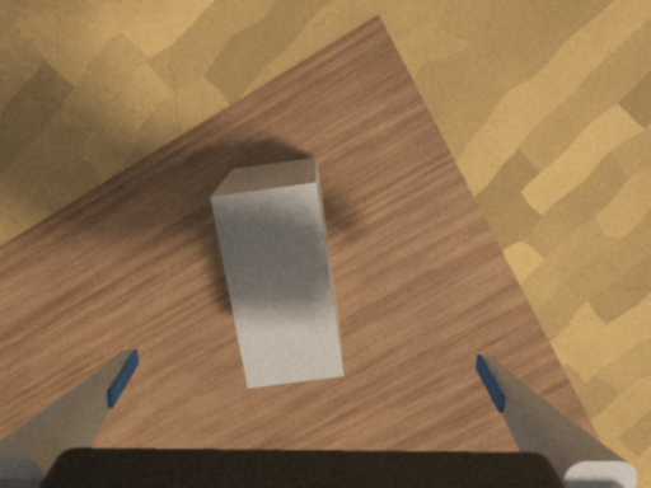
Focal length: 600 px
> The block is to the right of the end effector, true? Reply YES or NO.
NO
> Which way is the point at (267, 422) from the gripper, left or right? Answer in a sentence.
Aligning the TCP with the point at (267, 422) requires a shift to the left.
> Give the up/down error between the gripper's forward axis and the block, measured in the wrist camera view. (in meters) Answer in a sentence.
The up/down offset of the block from the tool axis, in the gripper's frame, is 0.013 m up.
